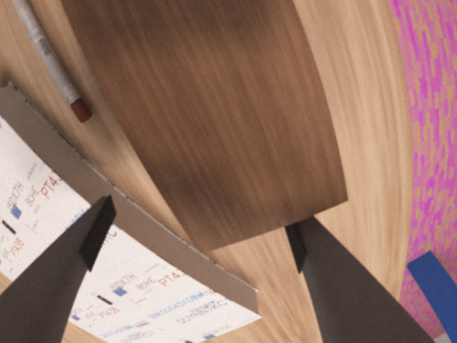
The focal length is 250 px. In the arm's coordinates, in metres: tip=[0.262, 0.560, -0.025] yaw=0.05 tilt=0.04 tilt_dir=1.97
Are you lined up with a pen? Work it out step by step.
Pen: at (44, 48)
Where the gripper would land: (199, 170)
Offset right in the picture ≈ -0.073 m
Offset up in the picture ≈ 0.068 m
Picture right, in the arm's axes = (cos(yaw), sin(yaw)) = (cos(0.05), sin(0.05)) = (0.999, 0.050)
Picture up, in the arm's axes = (-sin(yaw), cos(yaw)) = (-0.050, 0.999)
Move = offset right × picture right + offset up × picture up = -0.073 × (0.999, 0.050) + 0.068 × (-0.050, 0.999) = (-0.076, 0.064) m
Target = tip + move = (0.262, 0.560) + (-0.076, 0.064) = (0.186, 0.624) m
Distance to move = √((-0.076)² + 0.064²) = 0.099 m
Lined up (within 0.02 m)? 0.099 ≥ 0.02, so no
